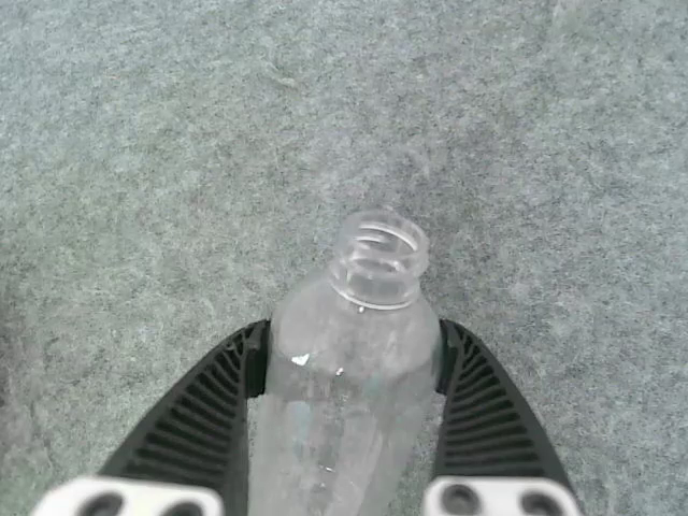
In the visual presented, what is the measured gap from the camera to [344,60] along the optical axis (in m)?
0.29

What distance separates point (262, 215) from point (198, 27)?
147mm

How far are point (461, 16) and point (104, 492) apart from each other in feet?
0.99

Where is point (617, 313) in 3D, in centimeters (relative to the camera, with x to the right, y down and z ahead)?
(12.1, 2.5, 22.4)

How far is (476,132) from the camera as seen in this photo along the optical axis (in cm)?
26.5

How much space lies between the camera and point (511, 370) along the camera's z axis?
0.728 ft

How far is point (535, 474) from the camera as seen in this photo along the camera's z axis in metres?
0.08

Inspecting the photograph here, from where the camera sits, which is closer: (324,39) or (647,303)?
(647,303)

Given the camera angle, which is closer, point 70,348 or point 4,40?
point 70,348

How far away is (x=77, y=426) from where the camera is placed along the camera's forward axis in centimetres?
23.9

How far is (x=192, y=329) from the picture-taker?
0.814 ft

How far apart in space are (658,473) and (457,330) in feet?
0.45

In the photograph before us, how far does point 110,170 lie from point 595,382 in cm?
28.3

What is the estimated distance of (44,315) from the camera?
0.859ft

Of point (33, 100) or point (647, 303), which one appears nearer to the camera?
point (647, 303)

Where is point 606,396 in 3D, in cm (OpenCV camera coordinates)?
(11.0, 6.0, 21.3)

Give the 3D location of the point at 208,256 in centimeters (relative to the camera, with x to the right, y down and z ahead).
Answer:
(-7.9, -0.1, 26.1)

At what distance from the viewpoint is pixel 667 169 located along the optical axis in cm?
24.4

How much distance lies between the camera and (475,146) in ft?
0.86

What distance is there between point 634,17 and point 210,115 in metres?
0.25

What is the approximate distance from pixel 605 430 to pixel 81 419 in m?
0.24
